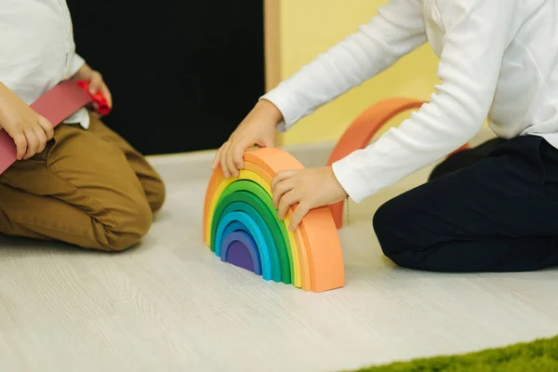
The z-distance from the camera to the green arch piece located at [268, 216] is six feet.
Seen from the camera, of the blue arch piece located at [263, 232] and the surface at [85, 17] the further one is the surface at [85, 17].
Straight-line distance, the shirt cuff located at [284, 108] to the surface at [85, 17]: two feet.
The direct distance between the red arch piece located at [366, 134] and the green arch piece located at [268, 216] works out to one foot.
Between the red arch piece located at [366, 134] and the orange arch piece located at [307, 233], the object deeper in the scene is the red arch piece.
